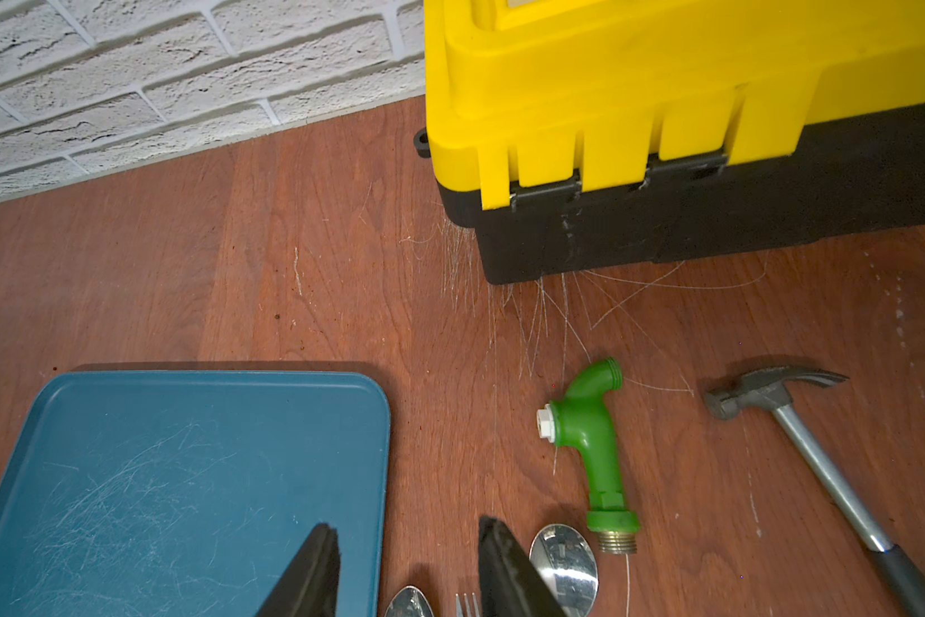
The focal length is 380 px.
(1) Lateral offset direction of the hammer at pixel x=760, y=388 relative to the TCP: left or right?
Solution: The hammer at pixel x=760, y=388? right.
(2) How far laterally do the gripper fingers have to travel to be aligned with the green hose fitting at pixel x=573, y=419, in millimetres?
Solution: Best guess: 95 millimetres right.
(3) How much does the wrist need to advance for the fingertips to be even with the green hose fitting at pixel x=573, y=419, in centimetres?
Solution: I'd say 11.8 centimetres.
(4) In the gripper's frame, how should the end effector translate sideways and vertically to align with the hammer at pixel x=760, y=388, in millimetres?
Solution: It's 196 millimetres right and 34 millimetres down.
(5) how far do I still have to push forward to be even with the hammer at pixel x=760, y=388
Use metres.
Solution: That'd be 0.116 metres.
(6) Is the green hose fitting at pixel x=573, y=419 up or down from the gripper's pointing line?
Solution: It's down in the gripper's frame.
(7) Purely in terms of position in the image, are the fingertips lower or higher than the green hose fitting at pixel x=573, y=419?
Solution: In the image, the fingertips appear lower than the green hose fitting at pixel x=573, y=419.
